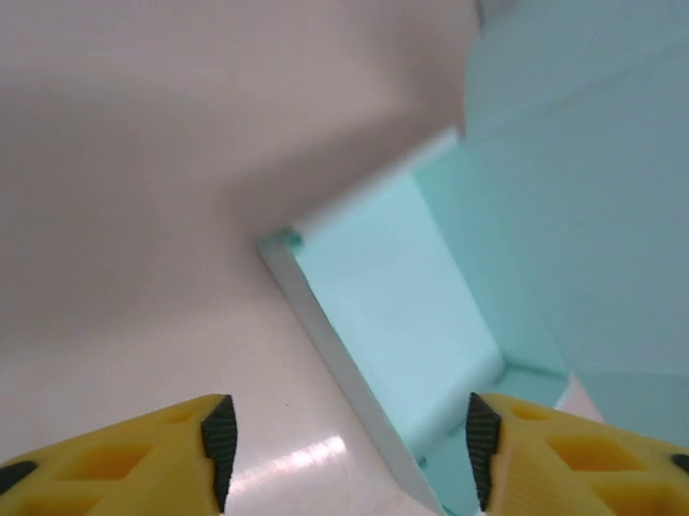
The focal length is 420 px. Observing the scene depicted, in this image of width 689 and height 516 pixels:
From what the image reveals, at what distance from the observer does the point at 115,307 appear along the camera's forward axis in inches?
6.42

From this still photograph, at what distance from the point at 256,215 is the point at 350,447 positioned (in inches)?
4.79

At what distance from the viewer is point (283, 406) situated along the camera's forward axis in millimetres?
193

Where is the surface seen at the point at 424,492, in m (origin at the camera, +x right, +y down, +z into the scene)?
(0.039, 0.116, 0.206)

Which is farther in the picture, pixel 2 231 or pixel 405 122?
pixel 405 122

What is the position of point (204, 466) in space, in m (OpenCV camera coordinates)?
(-0.026, 0.038, 0.076)

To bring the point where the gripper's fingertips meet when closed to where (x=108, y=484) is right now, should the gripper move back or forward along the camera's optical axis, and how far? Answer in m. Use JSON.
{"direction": "back", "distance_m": 0.035}

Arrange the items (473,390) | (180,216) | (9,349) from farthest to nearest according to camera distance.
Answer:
(473,390) > (180,216) > (9,349)

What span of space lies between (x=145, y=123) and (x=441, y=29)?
0.188 m

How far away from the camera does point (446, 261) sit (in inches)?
9.74

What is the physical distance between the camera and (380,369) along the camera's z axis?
0.722 feet

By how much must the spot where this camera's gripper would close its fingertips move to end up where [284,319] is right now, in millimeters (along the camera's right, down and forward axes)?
(-30, -6, 103)

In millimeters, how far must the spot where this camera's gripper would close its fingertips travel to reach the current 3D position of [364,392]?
102

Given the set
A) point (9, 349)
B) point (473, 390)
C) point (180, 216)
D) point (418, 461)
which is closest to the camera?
point (9, 349)

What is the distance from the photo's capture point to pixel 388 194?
0.230 meters

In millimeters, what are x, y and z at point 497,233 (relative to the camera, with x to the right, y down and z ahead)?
(78, -12, 217)

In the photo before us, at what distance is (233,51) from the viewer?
195 mm

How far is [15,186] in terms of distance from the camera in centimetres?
15.1

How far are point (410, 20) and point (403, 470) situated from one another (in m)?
0.251

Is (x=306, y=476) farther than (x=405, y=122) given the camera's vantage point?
No

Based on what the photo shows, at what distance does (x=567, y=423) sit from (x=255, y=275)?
5.65 inches

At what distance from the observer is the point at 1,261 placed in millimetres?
147

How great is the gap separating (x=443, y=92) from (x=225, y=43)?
0.131 m

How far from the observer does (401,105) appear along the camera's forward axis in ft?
0.789

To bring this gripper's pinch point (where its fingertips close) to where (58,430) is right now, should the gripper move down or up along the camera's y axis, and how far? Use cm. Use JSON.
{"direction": "down", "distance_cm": 2.8}

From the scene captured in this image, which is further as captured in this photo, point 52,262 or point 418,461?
point 418,461
